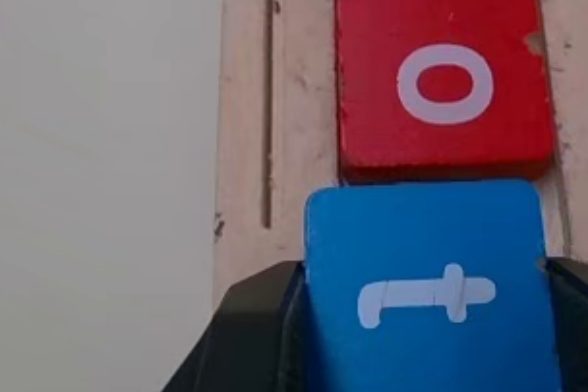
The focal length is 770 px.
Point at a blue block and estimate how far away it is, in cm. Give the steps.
Position in the image: (432, 329)
Endpoints: (312, 310), (549, 300)
Size in the image = sqrt((549 - 312)^2 + (310 - 300)^2) = 237 px
Actual size: about 2.9 cm
Distance = focal length * actual size / size in the image = 770 * 2.9 / 237 = 9.4 cm
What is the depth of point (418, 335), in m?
0.091
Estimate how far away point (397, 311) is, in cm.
9.2
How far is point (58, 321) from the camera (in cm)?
11.5
